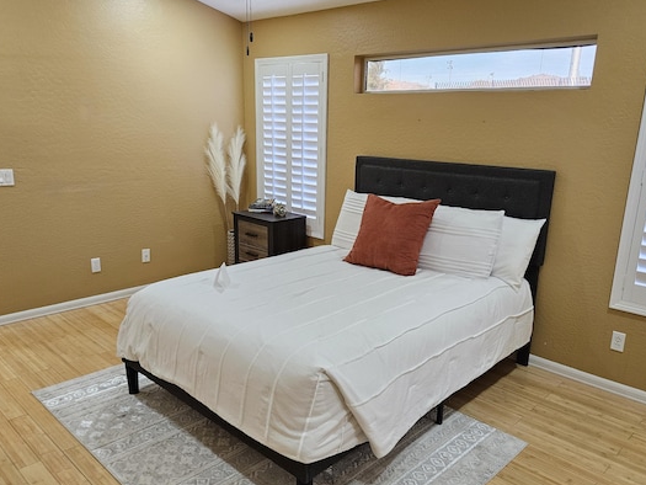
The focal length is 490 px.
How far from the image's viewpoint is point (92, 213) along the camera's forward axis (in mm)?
4251

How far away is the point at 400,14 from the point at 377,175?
4.03ft

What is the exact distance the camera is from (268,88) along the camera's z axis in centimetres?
491

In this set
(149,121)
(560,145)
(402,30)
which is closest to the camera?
(560,145)

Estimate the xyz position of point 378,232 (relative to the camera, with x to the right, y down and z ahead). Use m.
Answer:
(0.37, -0.07, 3.30)

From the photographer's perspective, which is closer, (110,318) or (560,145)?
(560,145)

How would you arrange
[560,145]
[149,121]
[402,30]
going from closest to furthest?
[560,145] → [402,30] → [149,121]

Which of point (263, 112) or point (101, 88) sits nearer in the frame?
point (101, 88)

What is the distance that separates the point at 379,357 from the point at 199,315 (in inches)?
35.6

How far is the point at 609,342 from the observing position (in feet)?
10.00

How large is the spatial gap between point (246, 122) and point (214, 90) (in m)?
0.47

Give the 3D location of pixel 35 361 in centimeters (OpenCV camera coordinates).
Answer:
(-192, 79, 333)

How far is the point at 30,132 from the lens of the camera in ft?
12.5

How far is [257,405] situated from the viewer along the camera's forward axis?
2030 mm

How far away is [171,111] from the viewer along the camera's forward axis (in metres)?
4.63

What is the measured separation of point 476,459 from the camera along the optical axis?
239cm

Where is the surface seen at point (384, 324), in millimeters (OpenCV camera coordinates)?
(287, 381, 2274)

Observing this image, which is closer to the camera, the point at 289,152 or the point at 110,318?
the point at 110,318

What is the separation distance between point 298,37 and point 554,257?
2.95 meters

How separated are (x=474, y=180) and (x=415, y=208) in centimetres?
53

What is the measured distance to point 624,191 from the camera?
9.46 feet

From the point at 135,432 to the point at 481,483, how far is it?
1.74 m

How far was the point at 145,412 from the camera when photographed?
2745 mm
